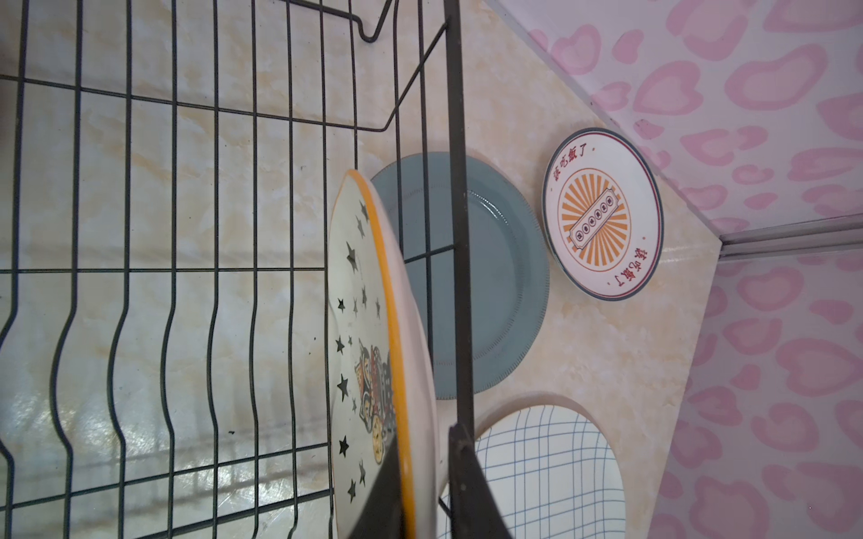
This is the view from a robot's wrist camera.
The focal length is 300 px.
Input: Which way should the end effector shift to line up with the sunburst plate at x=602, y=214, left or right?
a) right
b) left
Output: a)
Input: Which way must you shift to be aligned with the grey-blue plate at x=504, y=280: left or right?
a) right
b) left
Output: a)
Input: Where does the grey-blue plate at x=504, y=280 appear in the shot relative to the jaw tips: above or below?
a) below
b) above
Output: b)
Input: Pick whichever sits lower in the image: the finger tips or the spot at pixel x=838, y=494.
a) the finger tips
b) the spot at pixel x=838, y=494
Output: b)
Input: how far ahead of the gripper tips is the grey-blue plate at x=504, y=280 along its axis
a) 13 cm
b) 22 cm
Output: b)
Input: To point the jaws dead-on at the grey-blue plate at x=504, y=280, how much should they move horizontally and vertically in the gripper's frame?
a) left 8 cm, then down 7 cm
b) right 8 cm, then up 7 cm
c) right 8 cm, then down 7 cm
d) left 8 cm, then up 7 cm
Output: c)
